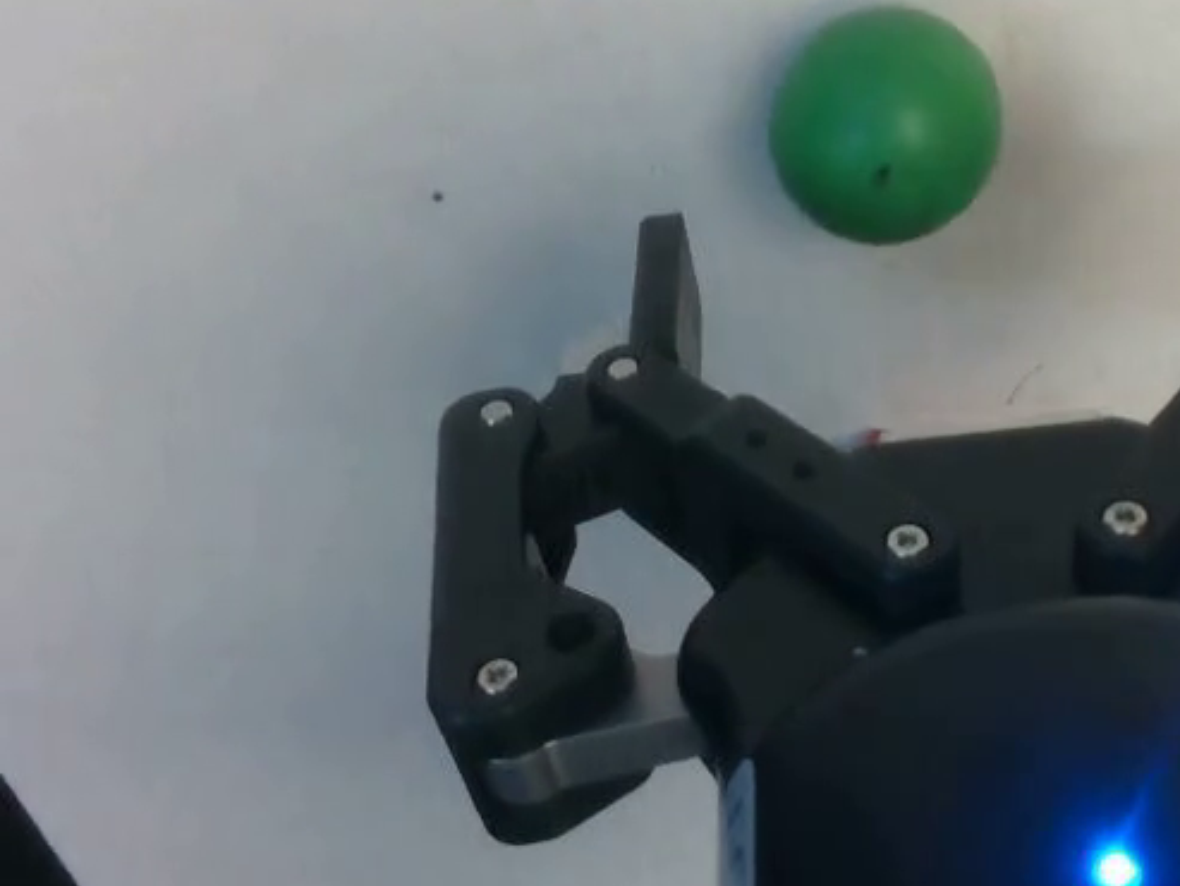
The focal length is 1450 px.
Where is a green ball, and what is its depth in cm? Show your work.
Position in the image: (886, 113)
Edge pixels: (821, 224), (953, 27)
Span in pixels = √((953 - 821)² + (224 - 27)²) = 237 px
True span ≈ 4.2 cm
Depth = focal length · true span / span in pixels = 1450 · 4.2 / 237 = 25.7 cm
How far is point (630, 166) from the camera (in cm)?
30.7
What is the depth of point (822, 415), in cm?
34.6
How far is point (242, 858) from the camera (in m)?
0.465
